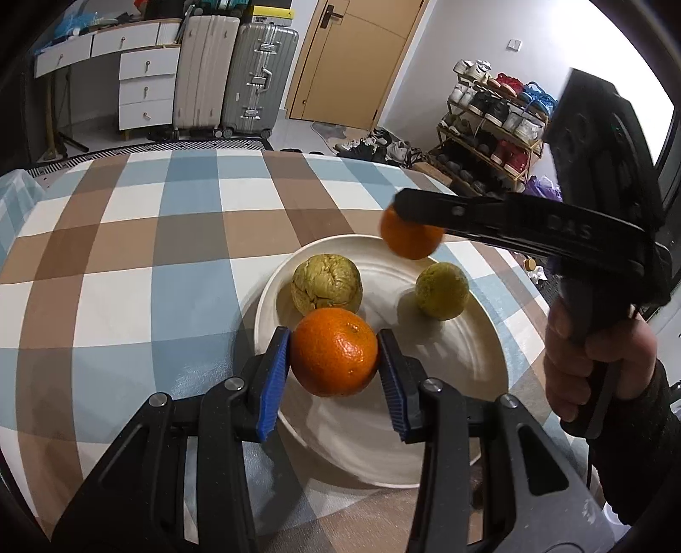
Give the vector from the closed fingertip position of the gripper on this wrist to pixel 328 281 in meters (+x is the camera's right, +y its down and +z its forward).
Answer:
(-0.004, -0.023, 0.071)

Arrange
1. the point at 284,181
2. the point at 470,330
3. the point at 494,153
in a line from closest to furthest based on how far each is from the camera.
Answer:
the point at 470,330 < the point at 284,181 < the point at 494,153

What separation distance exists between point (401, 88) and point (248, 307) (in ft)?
10.906

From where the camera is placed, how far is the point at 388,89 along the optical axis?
2537 mm

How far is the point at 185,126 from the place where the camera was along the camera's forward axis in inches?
60.62

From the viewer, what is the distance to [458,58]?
1.797m

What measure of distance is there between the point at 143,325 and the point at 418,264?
310 millimetres

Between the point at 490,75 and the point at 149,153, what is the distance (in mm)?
2401

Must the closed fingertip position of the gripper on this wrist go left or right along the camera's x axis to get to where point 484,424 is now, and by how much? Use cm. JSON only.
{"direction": "right", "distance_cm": 4.6}

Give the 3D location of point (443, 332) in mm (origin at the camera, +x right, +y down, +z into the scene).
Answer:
(125, 76, 275)

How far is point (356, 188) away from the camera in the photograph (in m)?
0.456

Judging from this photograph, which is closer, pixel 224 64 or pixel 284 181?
pixel 284 181

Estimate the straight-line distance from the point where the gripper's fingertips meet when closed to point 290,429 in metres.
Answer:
0.074

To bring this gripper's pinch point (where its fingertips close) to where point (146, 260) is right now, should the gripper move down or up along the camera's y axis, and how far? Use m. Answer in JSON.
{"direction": "up", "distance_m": 0.041}

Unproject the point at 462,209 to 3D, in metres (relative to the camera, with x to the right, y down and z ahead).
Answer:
(0.068, -0.030, 0.125)

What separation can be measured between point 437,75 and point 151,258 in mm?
3049

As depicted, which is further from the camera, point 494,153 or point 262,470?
point 494,153

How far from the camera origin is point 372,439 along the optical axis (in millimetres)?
167

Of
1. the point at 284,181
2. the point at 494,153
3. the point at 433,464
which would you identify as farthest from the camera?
the point at 494,153

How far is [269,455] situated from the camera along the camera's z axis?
0.149m

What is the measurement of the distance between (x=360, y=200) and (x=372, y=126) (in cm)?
299.7

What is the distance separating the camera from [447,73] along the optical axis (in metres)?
1.969

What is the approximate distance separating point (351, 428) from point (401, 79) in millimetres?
3426

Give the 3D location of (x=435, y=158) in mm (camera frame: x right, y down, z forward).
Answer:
(896, -957, 2065)

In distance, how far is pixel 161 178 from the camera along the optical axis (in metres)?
0.314

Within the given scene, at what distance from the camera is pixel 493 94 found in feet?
4.708

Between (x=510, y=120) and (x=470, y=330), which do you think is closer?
(x=470, y=330)
